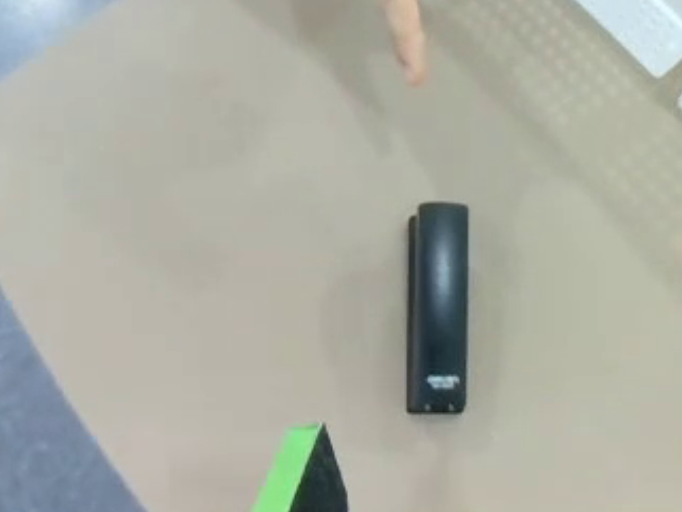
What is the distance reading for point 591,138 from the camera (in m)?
0.488

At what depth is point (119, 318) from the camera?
17.88 inches

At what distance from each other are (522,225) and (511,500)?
170mm

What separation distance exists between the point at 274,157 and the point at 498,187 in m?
0.144

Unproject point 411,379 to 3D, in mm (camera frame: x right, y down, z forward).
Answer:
(38, 68, 418)

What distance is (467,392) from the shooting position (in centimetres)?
40.9

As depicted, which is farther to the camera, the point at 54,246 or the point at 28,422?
the point at 28,422

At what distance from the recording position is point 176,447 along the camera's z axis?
43.2 cm

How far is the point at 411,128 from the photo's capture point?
0.490 m

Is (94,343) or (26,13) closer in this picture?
(94,343)

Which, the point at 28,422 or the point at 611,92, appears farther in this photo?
the point at 28,422

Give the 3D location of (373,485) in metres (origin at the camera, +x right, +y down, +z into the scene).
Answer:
(0.016, 0.131, 0.426)

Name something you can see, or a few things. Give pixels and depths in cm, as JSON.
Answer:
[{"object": "stapler", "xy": [439, 305], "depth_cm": 40.5}]

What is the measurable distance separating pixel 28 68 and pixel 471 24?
0.315 m

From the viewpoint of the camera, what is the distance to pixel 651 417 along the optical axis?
434 mm

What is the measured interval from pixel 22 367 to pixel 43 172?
0.997 metres

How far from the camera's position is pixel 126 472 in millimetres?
428

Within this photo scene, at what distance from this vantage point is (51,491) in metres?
1.287
